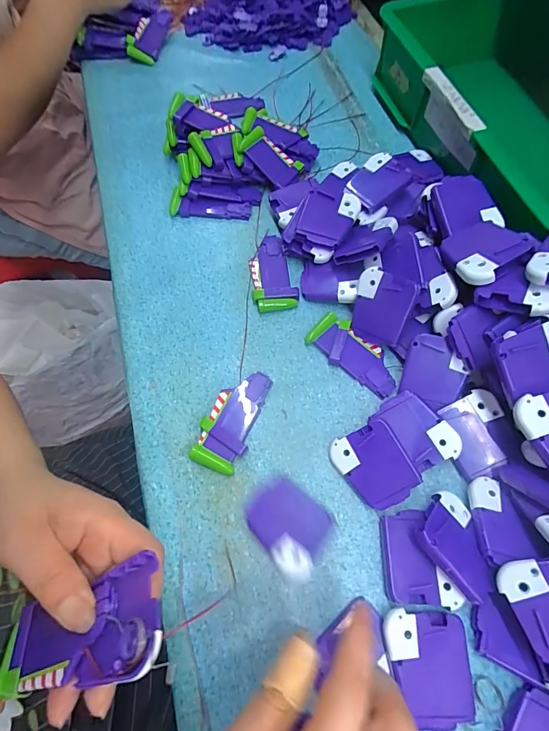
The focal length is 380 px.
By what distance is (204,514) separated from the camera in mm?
302

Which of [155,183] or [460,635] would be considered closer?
[460,635]

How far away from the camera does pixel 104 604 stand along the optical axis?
0.199m

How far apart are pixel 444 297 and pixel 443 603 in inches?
8.92

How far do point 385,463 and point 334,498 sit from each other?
4.9 cm

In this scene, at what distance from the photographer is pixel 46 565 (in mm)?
199

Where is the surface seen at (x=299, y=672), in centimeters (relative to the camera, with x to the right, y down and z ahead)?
(1.3, 15.7, 19.6)

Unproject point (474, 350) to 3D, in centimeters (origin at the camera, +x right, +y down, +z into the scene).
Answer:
(15.7, -1.2, 30.1)

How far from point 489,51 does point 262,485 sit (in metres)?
0.606

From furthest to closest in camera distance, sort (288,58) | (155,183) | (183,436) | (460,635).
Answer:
(288,58)
(155,183)
(183,436)
(460,635)

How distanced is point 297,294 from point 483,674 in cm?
32.0

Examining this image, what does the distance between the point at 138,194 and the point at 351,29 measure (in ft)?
1.340

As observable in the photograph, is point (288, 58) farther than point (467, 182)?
Yes

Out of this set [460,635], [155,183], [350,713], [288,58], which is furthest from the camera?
[288,58]

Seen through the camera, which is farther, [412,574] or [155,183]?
[155,183]

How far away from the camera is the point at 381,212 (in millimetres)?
381

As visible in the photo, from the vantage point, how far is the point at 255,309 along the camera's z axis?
37.4 cm

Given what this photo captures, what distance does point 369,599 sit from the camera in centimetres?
27.5

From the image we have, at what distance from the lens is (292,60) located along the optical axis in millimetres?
530

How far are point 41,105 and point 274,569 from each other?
1.967 feet

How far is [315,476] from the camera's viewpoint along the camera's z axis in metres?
0.310

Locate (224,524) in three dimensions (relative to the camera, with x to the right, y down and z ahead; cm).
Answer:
(-3.9, 12.4, 29.8)

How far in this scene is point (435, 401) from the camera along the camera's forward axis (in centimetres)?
32.0
